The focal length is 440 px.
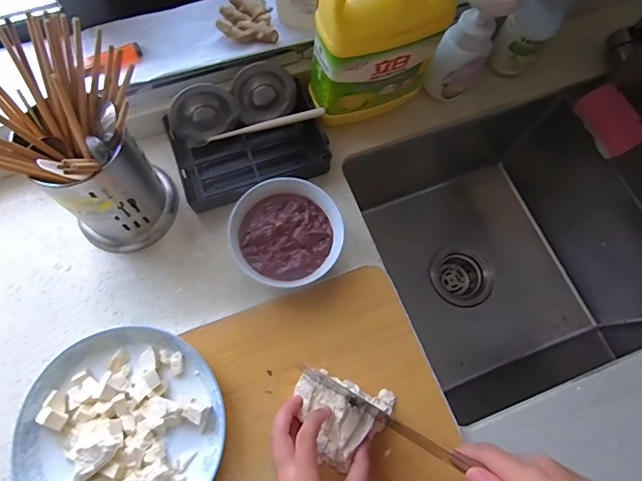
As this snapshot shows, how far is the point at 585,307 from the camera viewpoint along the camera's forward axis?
0.760 metres

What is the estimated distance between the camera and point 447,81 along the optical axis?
0.570 metres

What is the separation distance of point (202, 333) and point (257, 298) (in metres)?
0.079

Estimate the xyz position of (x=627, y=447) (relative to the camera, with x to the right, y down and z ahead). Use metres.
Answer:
(0.333, 0.224, 0.505)

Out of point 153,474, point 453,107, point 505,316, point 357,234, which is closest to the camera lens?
point 153,474

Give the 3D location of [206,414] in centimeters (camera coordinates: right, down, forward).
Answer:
(-11.5, 17.1, 43.6)

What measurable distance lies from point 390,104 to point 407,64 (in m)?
0.071

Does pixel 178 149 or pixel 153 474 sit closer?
pixel 153 474

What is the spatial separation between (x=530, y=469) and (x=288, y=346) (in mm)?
251

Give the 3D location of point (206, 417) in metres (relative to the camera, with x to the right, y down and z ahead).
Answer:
(-0.115, 0.175, 0.438)

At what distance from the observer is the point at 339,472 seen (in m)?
0.457

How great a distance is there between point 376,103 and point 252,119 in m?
0.162

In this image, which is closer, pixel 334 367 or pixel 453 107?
pixel 334 367

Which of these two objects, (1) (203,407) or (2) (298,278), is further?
(2) (298,278)

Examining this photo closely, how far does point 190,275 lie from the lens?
1.713 feet

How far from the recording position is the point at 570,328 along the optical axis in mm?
758

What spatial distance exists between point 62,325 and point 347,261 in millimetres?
336

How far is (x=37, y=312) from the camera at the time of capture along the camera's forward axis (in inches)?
19.19

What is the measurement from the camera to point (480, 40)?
523 millimetres

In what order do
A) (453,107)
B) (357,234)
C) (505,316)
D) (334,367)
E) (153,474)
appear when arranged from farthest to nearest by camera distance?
(505,316) → (453,107) → (357,234) → (334,367) → (153,474)

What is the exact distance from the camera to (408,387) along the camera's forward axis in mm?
487

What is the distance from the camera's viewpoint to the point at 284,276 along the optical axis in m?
0.488

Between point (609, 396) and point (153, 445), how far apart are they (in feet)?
1.633
